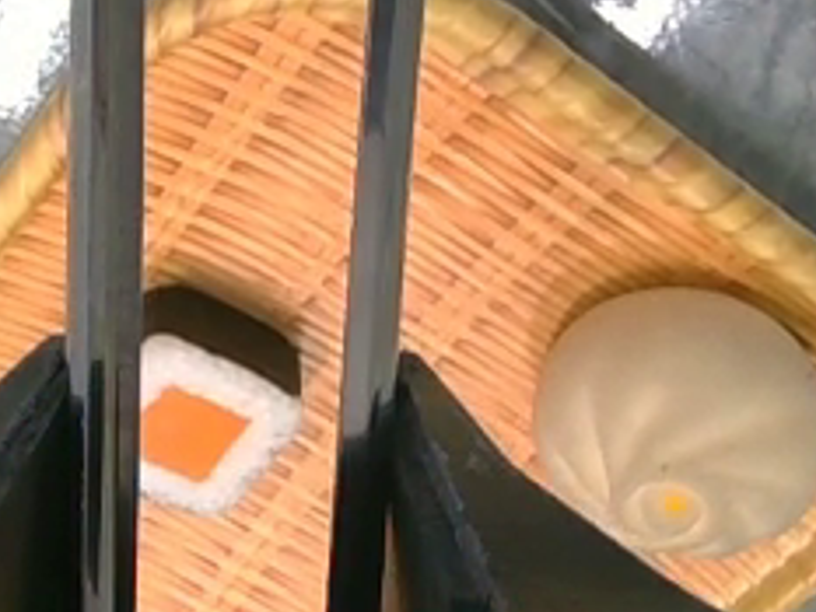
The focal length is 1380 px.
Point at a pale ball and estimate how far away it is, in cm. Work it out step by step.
Pixel: (681, 414)
Endpoints: (684, 288), (684, 557)
Apparent size = 557 − 288 = 269 px
Actual size ≈ 5.4 cm
Distance = focal length × actual size / apparent size = 1380 × 5.4 / 269 = 27.7 cm
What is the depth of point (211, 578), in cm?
33.5
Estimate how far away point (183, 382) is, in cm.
28.3
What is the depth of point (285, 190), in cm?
28.2
